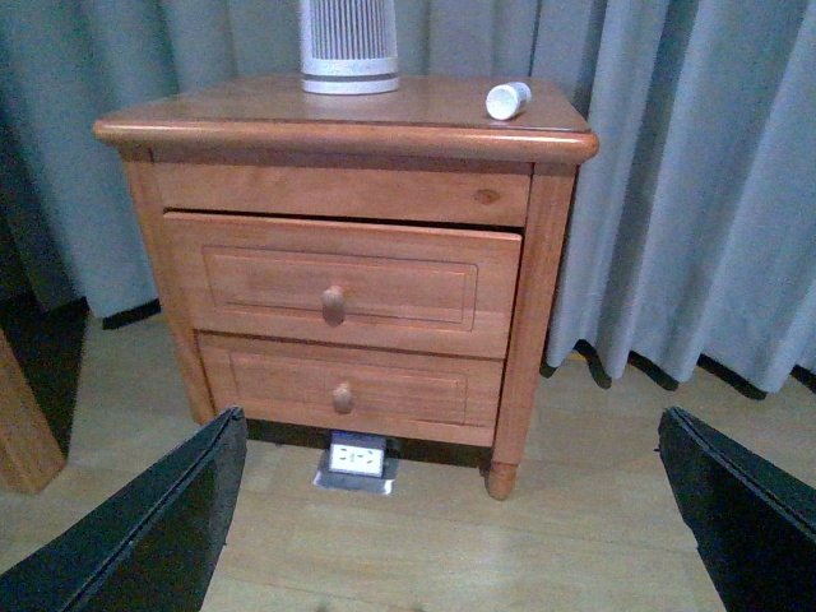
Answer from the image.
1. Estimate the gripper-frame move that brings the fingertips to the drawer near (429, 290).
1.2 cm to the right / 18.1 cm down / 40.4 cm forward
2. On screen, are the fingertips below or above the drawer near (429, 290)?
below
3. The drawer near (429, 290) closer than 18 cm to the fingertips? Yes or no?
no
